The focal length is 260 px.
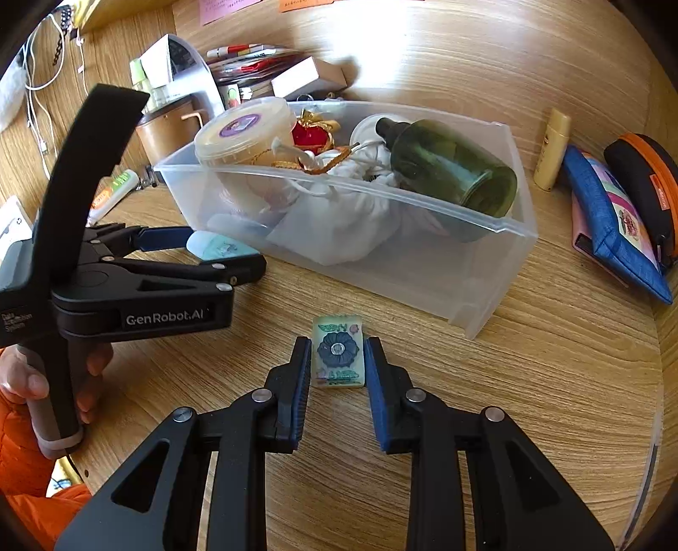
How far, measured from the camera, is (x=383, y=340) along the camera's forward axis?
0.415ft

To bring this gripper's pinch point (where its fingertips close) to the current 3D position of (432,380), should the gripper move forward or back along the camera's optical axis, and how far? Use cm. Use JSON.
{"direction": "back", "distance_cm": 1.9}

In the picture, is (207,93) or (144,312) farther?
(207,93)

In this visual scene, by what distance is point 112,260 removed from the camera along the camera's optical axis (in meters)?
0.094

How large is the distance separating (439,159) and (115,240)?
0.619ft

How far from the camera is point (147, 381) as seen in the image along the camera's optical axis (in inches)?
4.60

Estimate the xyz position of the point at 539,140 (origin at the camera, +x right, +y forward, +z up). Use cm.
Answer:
(23.6, 20.0, 16.3)

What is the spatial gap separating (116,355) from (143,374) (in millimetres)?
36

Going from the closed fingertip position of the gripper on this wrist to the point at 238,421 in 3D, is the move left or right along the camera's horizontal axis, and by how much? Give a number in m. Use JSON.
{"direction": "left", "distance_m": 0.028}

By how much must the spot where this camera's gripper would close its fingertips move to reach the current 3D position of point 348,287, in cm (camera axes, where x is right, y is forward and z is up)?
(0.6, 2.1, 3.3)

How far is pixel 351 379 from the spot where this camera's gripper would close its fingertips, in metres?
0.020

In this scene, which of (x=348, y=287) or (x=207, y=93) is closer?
(x=348, y=287)

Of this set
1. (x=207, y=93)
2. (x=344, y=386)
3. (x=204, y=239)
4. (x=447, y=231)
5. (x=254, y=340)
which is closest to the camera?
(x=447, y=231)

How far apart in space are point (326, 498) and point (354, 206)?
0.393ft

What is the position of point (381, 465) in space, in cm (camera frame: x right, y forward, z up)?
(1.9, 8.8, -7.6)

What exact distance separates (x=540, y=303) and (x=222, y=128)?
224mm

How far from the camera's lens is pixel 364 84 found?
25.6 cm

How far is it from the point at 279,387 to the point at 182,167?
0.480 feet

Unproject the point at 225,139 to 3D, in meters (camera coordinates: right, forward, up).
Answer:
(-0.060, 0.119, 0.078)

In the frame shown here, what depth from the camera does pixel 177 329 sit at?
9.4 cm

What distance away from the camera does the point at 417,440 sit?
0.197 feet

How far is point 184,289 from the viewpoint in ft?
0.321

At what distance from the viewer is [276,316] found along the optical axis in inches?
5.55

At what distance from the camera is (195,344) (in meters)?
0.132

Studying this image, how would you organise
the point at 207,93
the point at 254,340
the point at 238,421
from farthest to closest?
the point at 207,93 → the point at 254,340 → the point at 238,421

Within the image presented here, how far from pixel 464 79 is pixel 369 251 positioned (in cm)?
25.7

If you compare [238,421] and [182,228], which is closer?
[238,421]
